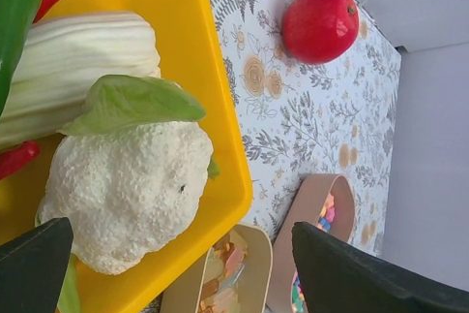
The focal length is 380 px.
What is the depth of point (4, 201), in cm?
21.6
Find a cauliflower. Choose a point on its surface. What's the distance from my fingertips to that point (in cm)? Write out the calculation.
Where the fingertips would meet: at (180, 228), depth ≈ 14.9 cm
Cauliflower: at (128, 186), depth ≈ 18.2 cm
Ahead = object depth - fingertip depth = 18.2 - 14.9 = 3.3 cm
Right of the fingertips ≈ -2.5 cm
Down from the fingertips ≈ -1.6 cm
Straight-line distance = sqrt(ahead^2 + right^2 + down^2) = sqrt(3.3^2 + (-2.5)^2 + (-1.6)^2) = 4.4 cm
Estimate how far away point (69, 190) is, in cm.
17.9
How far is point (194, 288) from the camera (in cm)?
28.9
